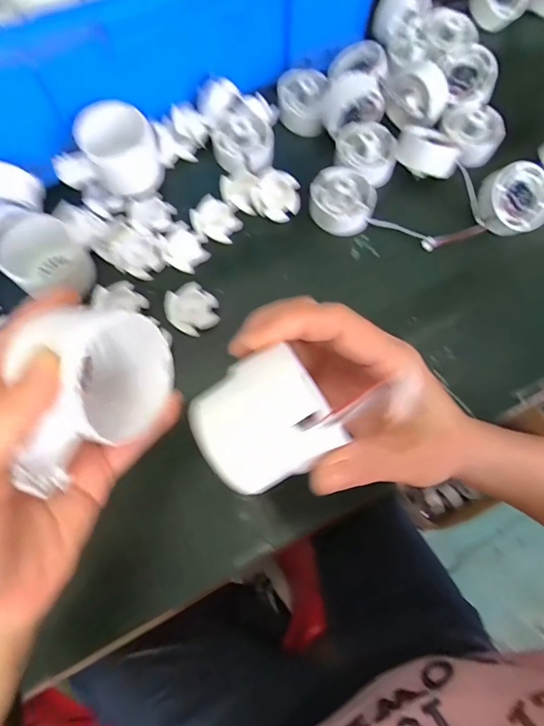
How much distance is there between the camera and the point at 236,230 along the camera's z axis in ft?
1.22

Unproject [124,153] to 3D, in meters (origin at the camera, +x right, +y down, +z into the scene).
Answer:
(-0.123, -0.175, 0.337)

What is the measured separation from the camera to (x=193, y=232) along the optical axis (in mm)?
368

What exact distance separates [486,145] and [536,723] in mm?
442

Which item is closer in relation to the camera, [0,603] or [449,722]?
[0,603]

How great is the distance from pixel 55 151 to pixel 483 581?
120.1 cm

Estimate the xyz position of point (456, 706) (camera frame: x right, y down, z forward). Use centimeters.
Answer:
(10.8, 20.2, 22.5)

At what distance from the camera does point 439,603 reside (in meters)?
0.45

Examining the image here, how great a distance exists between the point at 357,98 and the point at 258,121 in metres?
0.09

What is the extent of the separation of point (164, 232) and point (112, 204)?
55 mm

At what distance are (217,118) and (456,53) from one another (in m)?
0.25

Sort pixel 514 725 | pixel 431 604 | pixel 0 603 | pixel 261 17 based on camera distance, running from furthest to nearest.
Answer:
pixel 431 604 > pixel 261 17 > pixel 514 725 > pixel 0 603

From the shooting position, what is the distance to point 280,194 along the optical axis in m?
0.36

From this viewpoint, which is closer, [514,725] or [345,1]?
[514,725]

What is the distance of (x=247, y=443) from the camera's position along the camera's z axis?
15.5 centimetres

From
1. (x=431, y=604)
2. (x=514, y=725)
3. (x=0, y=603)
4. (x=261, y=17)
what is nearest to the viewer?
(x=0, y=603)

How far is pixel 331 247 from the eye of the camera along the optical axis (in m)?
0.37

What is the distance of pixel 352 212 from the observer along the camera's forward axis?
0.36 metres

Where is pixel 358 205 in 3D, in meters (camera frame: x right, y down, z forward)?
(0.079, -0.142, 0.362)

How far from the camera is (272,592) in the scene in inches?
27.94

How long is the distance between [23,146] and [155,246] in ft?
0.43

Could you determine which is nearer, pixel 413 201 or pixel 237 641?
pixel 413 201

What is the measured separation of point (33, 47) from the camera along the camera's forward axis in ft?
0.95
